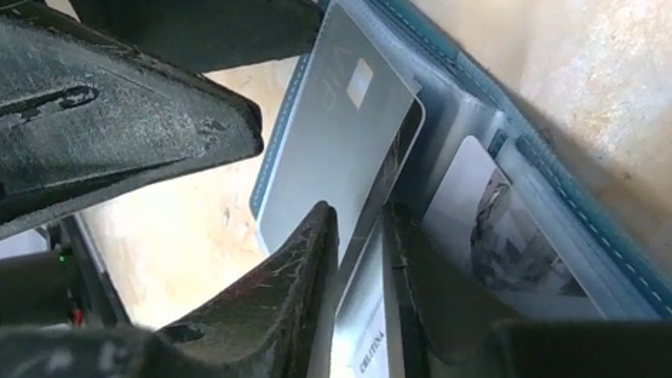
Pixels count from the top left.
Q: How far ahead of your fingertips is the grey credit card, counting only the way the gripper faces (cm)? A rough figure will do. Tell me briefly.
A: Estimated 2 cm.
